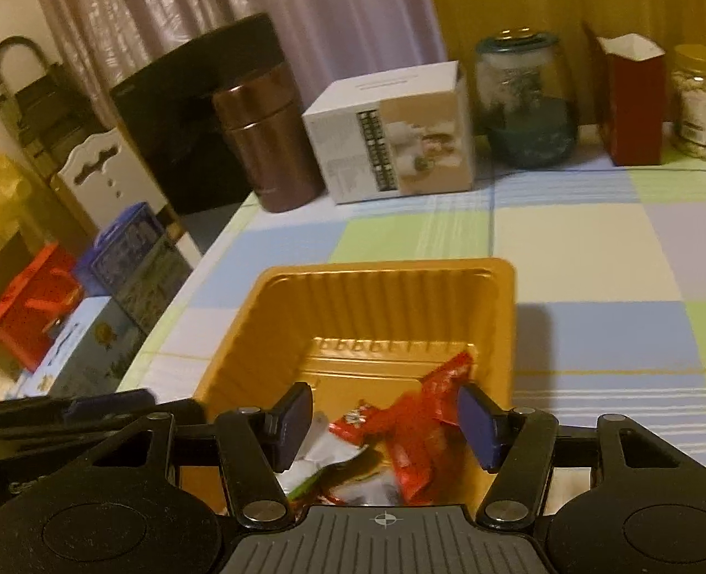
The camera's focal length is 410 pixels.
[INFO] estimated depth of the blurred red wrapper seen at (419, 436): 24.0 cm.
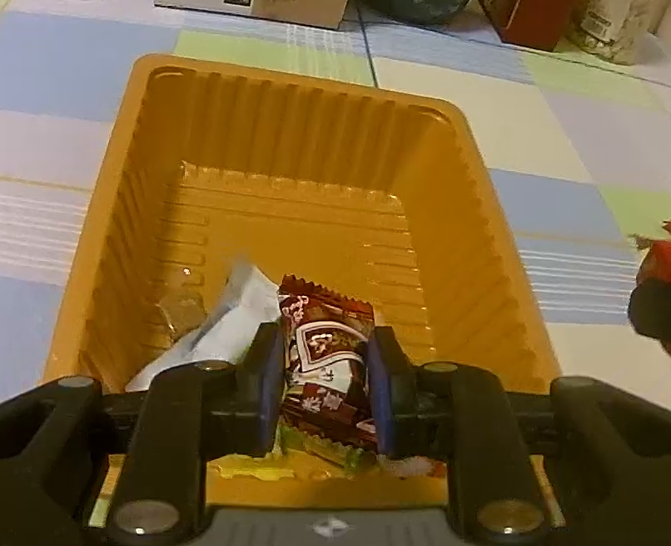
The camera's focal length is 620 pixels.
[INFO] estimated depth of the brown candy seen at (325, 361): 15.0 cm.
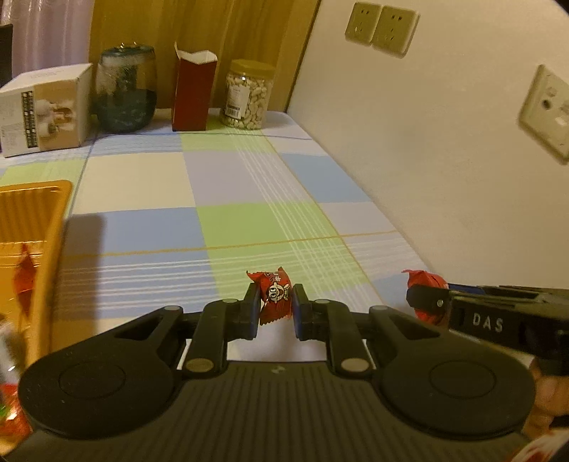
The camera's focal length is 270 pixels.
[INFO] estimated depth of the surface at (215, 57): 40.9 cm.
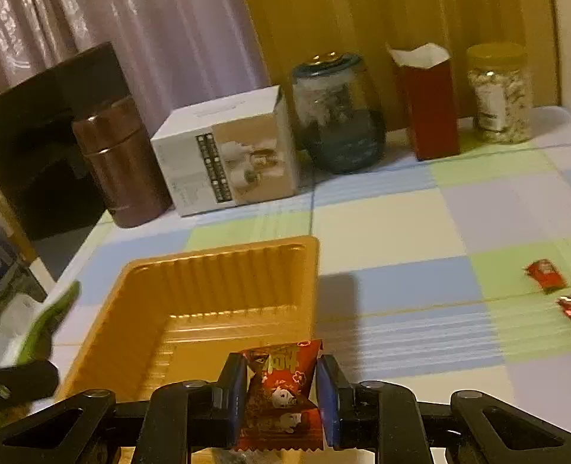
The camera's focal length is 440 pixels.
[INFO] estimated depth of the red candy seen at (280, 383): 13.0 cm.
